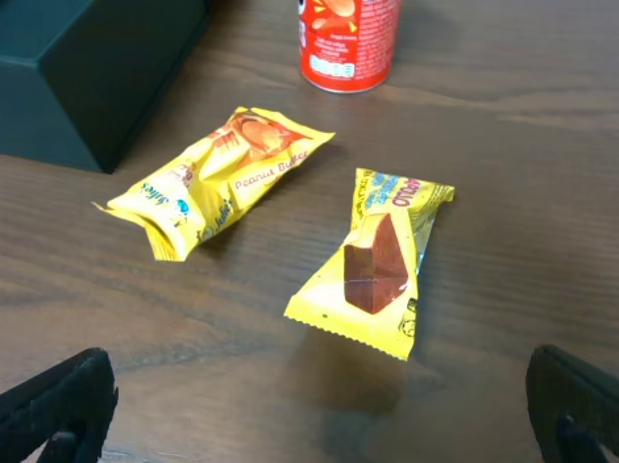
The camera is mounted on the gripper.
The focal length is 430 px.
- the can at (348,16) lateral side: Right.
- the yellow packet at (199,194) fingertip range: 136 millimetres.
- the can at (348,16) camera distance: 251 millimetres.
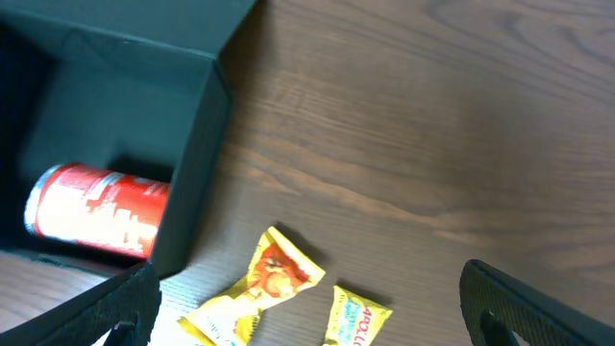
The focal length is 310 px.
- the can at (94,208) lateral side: Left.
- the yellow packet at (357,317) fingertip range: 205 millimetres.
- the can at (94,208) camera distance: 234 millimetres.
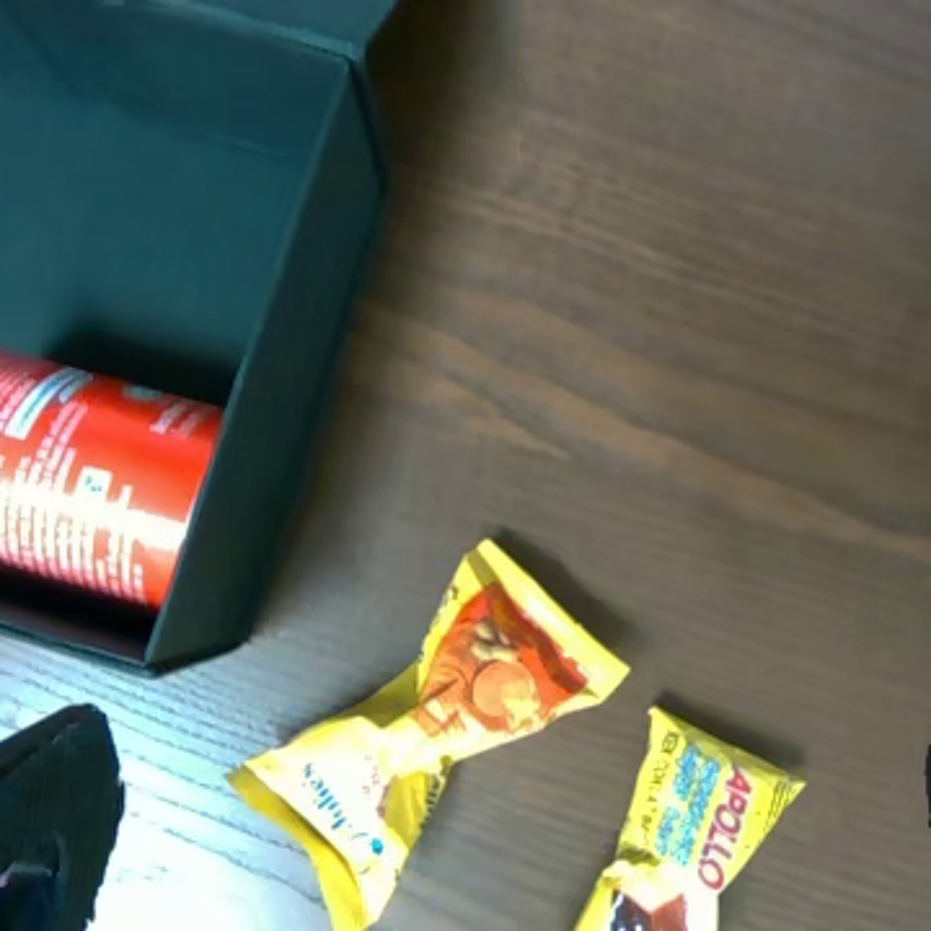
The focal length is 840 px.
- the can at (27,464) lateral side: Left.
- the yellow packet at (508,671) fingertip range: 171 millimetres.
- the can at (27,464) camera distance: 231 millimetres.
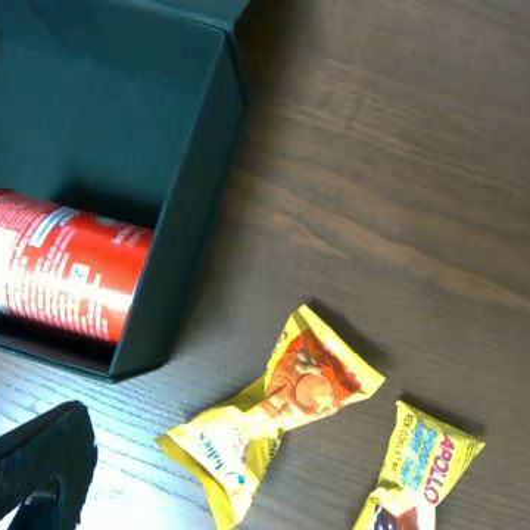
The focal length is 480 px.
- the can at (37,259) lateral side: Left.
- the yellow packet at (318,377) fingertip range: 171 millimetres.
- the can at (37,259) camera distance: 230 millimetres.
